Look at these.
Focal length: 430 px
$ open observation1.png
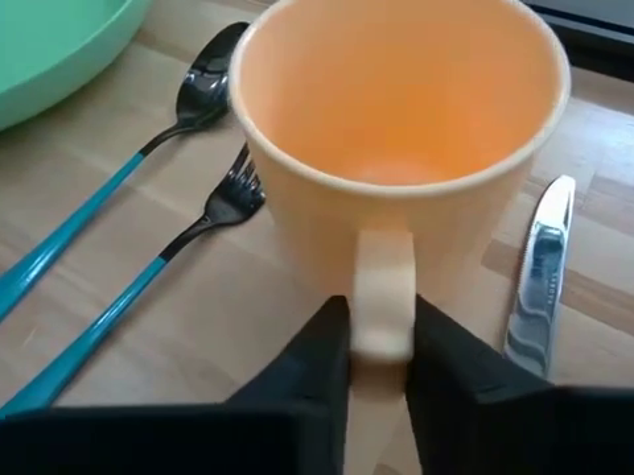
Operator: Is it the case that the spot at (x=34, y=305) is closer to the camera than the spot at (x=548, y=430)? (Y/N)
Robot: N
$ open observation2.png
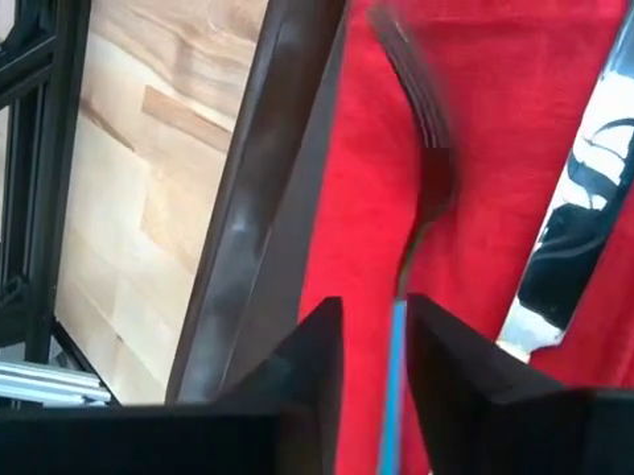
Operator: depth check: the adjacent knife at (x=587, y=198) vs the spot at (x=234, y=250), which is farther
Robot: spot at (x=234, y=250)
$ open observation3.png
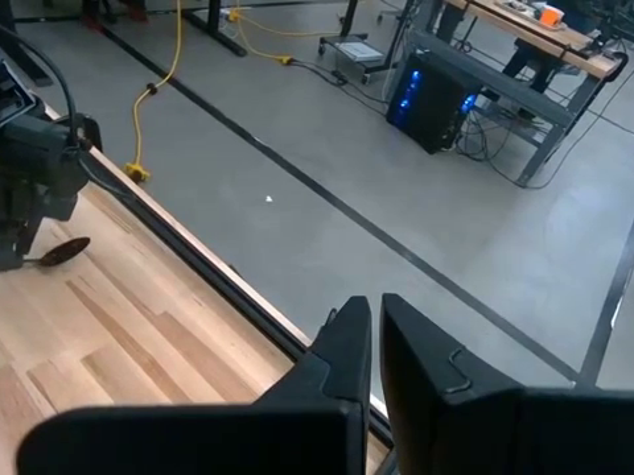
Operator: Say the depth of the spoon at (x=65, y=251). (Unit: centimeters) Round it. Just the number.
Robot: 58
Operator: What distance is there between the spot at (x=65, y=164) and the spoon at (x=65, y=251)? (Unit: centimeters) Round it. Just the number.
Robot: 20
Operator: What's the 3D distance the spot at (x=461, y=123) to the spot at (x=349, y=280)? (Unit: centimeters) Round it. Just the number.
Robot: 151
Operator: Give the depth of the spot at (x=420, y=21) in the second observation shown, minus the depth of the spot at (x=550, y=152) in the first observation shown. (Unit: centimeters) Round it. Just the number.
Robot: -6
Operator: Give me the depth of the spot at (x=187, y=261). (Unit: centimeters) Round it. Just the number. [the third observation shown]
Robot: 62
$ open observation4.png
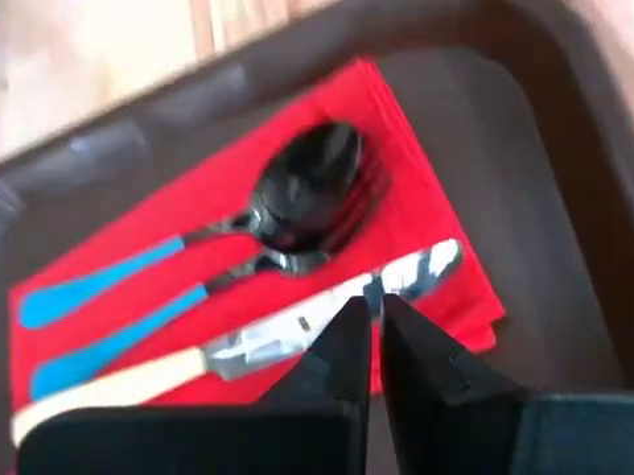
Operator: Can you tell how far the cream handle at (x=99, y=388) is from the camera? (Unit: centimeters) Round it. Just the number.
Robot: 19
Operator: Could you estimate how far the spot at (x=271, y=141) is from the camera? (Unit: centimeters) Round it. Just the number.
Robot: 19
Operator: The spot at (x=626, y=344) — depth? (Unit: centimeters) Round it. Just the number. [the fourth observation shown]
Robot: 12
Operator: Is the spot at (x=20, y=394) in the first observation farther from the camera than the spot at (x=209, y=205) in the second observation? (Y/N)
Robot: N
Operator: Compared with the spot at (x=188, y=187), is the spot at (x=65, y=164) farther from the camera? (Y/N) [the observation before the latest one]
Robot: N
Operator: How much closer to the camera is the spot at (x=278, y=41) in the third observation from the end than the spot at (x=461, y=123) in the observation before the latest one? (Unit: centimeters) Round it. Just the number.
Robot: 255
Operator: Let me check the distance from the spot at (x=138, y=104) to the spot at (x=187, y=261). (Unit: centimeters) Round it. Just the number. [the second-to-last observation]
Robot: 206
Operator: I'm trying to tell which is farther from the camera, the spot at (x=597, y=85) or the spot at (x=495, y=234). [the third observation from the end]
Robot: spot at (x=495, y=234)
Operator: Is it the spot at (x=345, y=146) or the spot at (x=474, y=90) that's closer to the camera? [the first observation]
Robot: spot at (x=474, y=90)
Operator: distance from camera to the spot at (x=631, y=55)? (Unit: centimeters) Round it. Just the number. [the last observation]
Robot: 14
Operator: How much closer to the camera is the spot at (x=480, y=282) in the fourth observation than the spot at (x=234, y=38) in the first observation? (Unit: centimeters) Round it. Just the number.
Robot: 9
